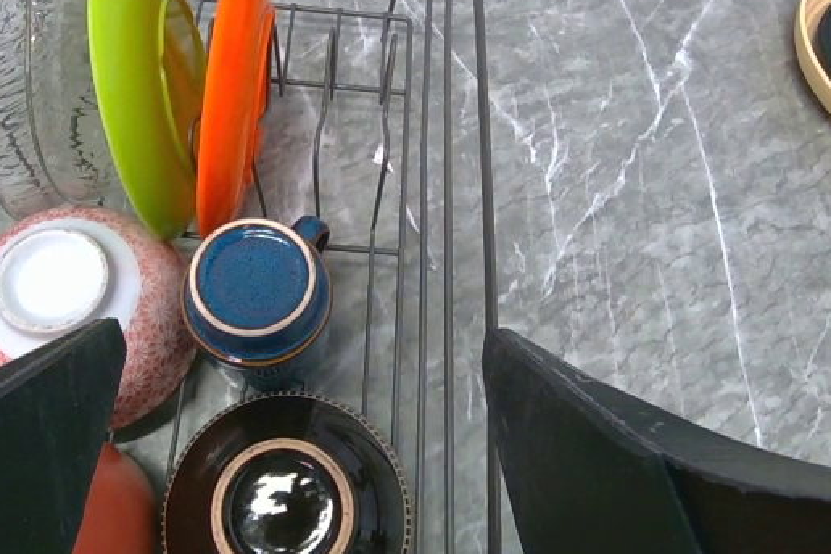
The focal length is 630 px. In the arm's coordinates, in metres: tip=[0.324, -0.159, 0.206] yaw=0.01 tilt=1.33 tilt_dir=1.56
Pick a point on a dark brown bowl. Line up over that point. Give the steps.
Dark brown bowl: pixel (289, 517)
Where the gripper would land: (293, 433)
Error right in the image ~ 0.000 m
Error up in the image ~ -0.033 m
Image right, in the arm's axes = (cos(yaw), sin(yaw)) = (cos(0.01), sin(0.01)) = (1.000, 0.010)
Image up, in the arm's axes = (-sin(yaw), cos(yaw)) = (-0.010, 1.000)
Move = error right * image right + error up * image up = 0.000 * (1.000, 0.010) + (-0.033) * (-0.010, 1.000) = (0.000, -0.033) m
Goal = tip + move = (0.324, -0.159) + (0.000, -0.033) = (0.324, -0.192) m
Length of the move = sqrt(0.000**2 + (-0.033)**2) = 0.033 m
Lined up before the move (within 0.02 m)? 0.033 >= 0.02, so no
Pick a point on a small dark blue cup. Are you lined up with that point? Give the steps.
Small dark blue cup: pixel (260, 295)
Where the gripper would land: (293, 433)
Error right in the image ~ -0.015 m
Error up in the image ~ 0.046 m
Image right, in the arm's axes = (cos(yaw), sin(yaw)) = (cos(0.01), sin(0.01)) = (1.000, 0.010)
Image up, in the arm's axes = (-sin(yaw), cos(yaw)) = (-0.010, 1.000)
Move = error right * image right + error up * image up = -0.015 * (1.000, 0.010) + 0.046 * (-0.010, 1.000) = (-0.015, 0.046) m
Goal = tip + move = (0.324, -0.159) + (-0.015, 0.046) = (0.309, -0.113) m
Length of the move = sqrt((-0.015)**2 + 0.046**2) = 0.048 m
Lined up (within 0.02 m)? 0.048 >= 0.02, so no
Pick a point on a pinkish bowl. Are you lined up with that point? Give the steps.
Pinkish bowl: pixel (55, 295)
Where the gripper would land: (293, 433)
Error right in the image ~ -0.102 m
Error up in the image ~ 0.053 m
Image right, in the arm's axes = (cos(yaw), sin(yaw)) = (cos(0.01), sin(0.01)) = (1.000, 0.010)
Image up, in the arm's axes = (-sin(yaw), cos(yaw)) = (-0.010, 1.000)
Move = error right * image right + error up * image up = -0.102 * (1.000, 0.010) + 0.053 * (-0.010, 1.000) = (-0.103, 0.052) m
Goal = tip + move = (0.324, -0.159) + (-0.103, 0.052) = (0.221, -0.107) m
Length of the move = sqrt((-0.103)**2 + 0.052**2) = 0.115 m
Lined up (within 0.02 m)? 0.115 >= 0.02, so no
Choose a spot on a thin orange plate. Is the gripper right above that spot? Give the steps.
Thin orange plate: pixel (235, 74)
Where the gripper would land: (293, 433)
Error right in the image ~ -0.028 m
Error up in the image ~ 0.127 m
Image right, in the arm's axes = (cos(yaw), sin(yaw)) = (cos(0.01), sin(0.01)) = (1.000, 0.010)
Image up, in the arm's axes = (-sin(yaw), cos(yaw)) = (-0.010, 1.000)
Move = error right * image right + error up * image up = -0.028 * (1.000, 0.010) + 0.127 * (-0.010, 1.000) = (-0.029, 0.127) m
Goal = tip + move = (0.324, -0.159) + (-0.029, 0.127) = (0.295, -0.032) m
Length of the move = sqrt((-0.029)**2 + 0.127**2) = 0.130 m
Lined up (within 0.02 m)? 0.130 >= 0.02, so no
